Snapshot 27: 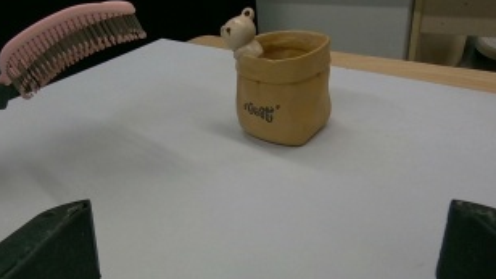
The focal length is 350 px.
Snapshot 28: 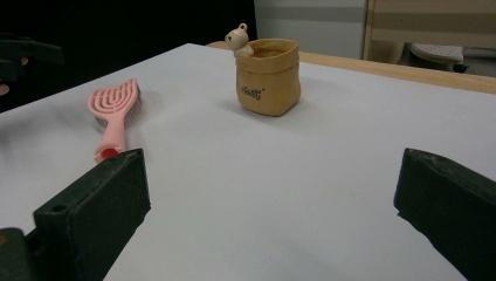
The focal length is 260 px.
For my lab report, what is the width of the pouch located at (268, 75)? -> Roughly 7.7 cm.
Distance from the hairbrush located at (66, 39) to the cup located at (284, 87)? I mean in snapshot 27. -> ~17.2 cm
